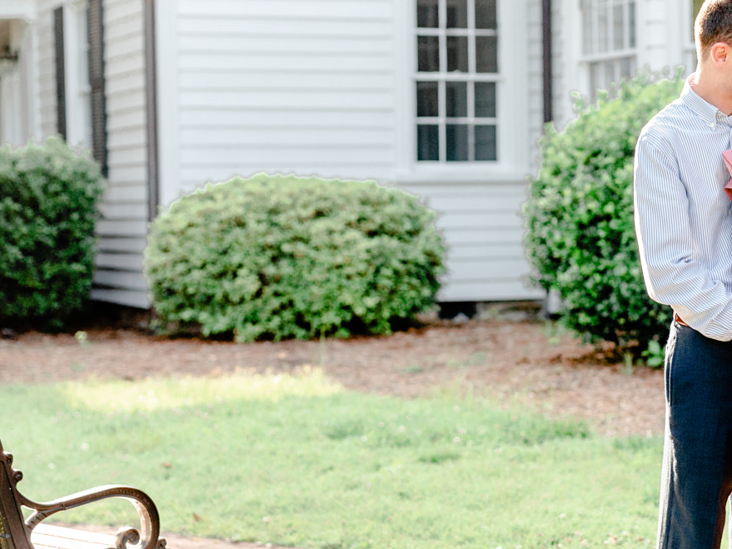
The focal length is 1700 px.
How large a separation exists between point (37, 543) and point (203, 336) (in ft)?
32.3

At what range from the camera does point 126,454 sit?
902cm

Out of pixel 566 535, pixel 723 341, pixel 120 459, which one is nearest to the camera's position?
pixel 723 341

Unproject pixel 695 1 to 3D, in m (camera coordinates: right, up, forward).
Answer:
(2.64, 2.20, 13.51)

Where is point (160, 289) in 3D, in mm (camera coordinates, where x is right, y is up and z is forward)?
(-1752, -129, 14907)

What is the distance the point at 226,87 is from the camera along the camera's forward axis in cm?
1594

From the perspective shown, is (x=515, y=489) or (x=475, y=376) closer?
(x=515, y=489)

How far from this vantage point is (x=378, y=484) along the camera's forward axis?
7.88 meters

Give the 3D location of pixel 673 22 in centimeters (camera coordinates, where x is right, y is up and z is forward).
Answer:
(245, 202, 1349)

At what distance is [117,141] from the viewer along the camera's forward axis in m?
17.1

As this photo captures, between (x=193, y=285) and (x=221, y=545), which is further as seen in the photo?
(x=193, y=285)

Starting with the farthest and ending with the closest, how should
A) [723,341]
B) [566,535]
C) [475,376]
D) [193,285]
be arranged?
[193,285], [475,376], [566,535], [723,341]

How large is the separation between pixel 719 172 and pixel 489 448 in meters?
4.88

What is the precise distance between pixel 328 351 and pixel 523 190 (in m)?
3.83

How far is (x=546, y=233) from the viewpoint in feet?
39.6

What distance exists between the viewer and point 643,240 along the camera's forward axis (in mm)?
3973

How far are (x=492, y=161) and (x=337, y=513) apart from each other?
9.82 m

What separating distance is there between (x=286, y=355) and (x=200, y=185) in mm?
2797

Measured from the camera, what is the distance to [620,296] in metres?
11.3

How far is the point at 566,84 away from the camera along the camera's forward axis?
15463 mm

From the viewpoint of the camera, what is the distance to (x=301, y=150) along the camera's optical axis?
52.9 feet

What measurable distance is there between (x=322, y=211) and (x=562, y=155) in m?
3.38
